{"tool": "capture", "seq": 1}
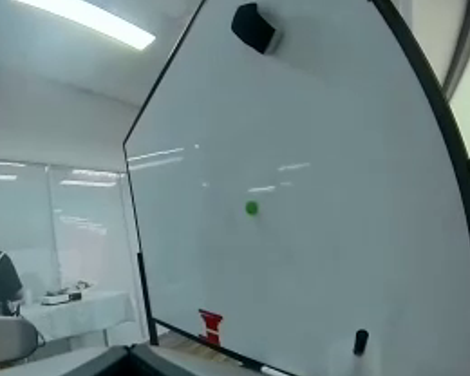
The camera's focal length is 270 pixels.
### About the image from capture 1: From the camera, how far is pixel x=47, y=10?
135 cm.

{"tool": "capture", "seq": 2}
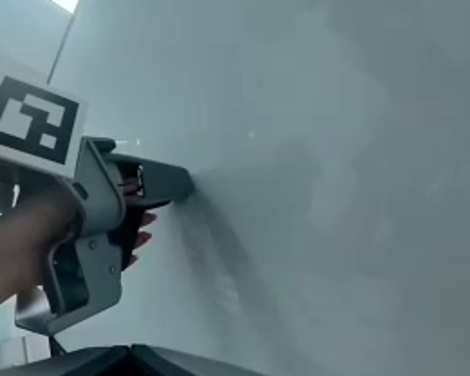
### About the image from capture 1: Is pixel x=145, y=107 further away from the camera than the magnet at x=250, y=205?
Yes.

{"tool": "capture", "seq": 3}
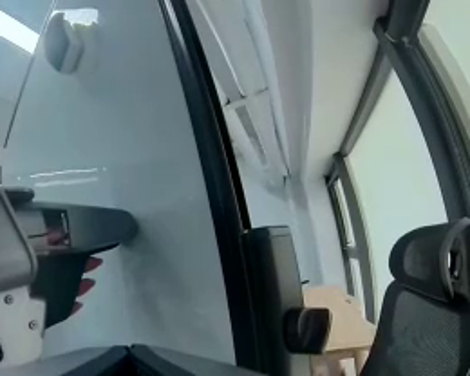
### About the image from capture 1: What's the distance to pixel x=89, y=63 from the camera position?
266 cm.

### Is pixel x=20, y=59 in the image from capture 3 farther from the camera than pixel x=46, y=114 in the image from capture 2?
Yes.

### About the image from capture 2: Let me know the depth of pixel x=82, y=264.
14 cm.

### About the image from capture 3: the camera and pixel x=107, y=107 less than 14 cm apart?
No.

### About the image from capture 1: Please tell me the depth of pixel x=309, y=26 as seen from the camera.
44 cm.

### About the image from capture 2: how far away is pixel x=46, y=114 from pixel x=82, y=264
9 cm.

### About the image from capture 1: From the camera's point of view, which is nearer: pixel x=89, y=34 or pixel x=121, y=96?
Pixel x=89, y=34.

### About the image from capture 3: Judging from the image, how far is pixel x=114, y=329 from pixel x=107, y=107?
25 cm.

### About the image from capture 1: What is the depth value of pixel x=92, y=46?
244 cm.

